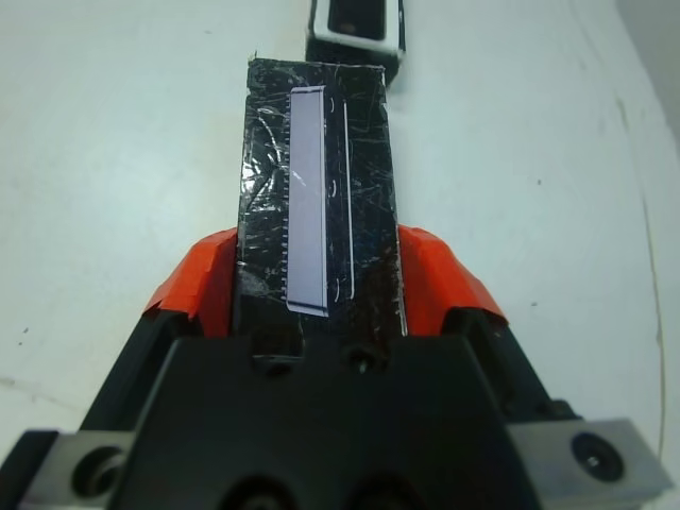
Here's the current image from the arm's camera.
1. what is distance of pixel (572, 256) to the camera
~16cm.
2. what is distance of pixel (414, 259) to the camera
~10cm.
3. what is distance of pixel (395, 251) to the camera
~11cm.
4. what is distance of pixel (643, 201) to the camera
~18cm.
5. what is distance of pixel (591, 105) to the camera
~20cm.
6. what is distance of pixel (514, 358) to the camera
~7cm.
